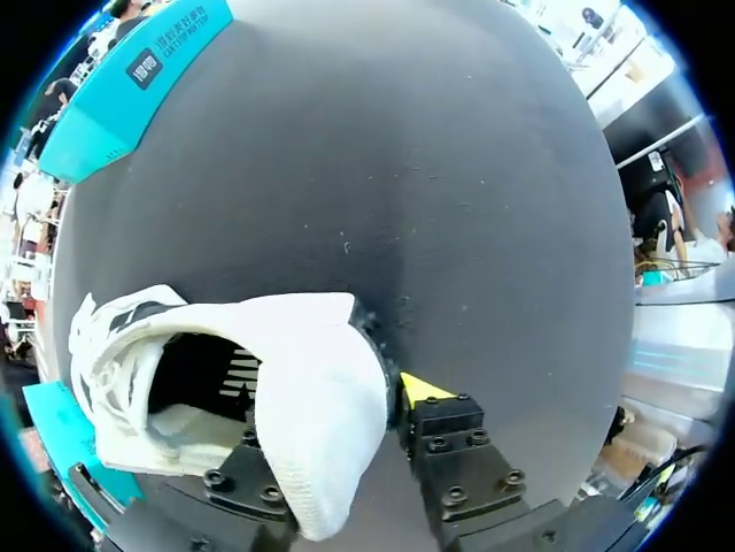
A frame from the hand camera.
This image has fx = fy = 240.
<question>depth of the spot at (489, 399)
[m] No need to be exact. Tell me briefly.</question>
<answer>That's 0.15 meters.</answer>
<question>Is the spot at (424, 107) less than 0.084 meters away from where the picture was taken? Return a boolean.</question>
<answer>False</answer>
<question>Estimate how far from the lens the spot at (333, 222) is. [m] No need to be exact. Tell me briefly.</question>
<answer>About 0.16 meters.</answer>
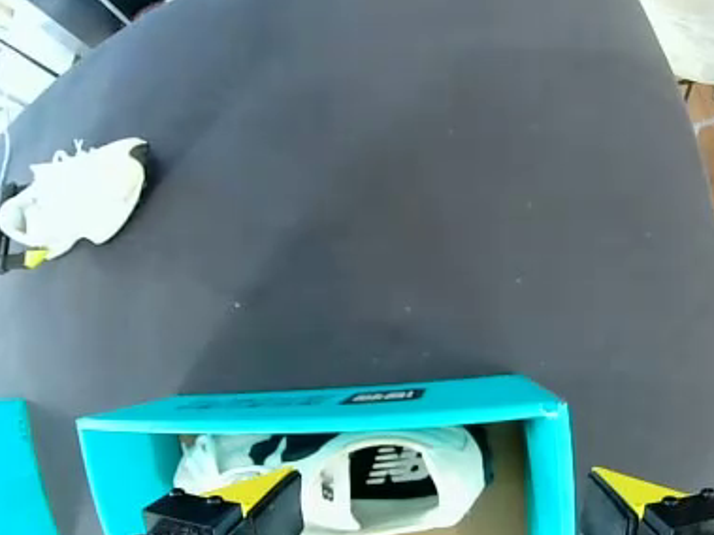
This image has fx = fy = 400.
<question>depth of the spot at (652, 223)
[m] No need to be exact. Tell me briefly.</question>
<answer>That's 0.30 meters.</answer>
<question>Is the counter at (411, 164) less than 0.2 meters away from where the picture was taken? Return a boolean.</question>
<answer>False</answer>
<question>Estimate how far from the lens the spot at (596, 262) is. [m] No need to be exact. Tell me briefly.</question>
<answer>About 0.31 meters.</answer>
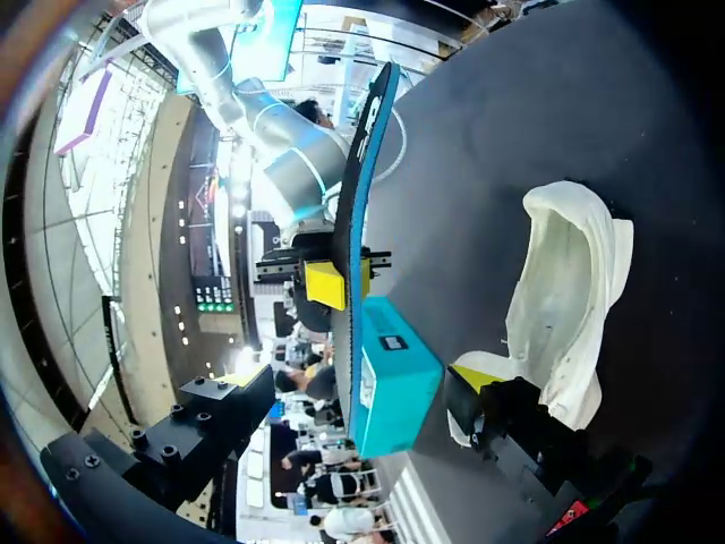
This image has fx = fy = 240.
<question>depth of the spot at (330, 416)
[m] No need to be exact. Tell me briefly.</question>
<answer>That's 3.84 meters.</answer>
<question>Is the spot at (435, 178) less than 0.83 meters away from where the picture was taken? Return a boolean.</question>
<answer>True</answer>
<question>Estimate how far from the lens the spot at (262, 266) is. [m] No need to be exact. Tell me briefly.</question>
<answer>About 0.22 meters.</answer>
